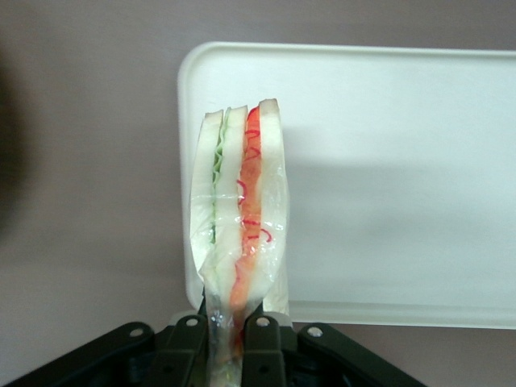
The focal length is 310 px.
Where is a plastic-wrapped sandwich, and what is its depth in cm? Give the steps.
Location: (239, 205)
Endpoints: (191, 243), (285, 243)
Size in pixels = 285 - 191 = 94 px
Real size ≈ 4.1 cm
Depth = focal length × real size / size in pixels = 310 × 4.1 / 94 = 13.5 cm
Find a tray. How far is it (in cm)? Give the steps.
Location: (400, 135)
Endpoints: (343, 323), (352, 47)
Size in pixels = √((352 - 343)² + (323 - 47)²) = 276 px
Real size ≈ 27.0 cm
Depth = focal length × real size / size in pixels = 310 × 27.0 / 276 = 30.3 cm
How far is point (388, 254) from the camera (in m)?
0.314
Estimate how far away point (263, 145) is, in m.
0.150
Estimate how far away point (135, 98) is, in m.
0.278
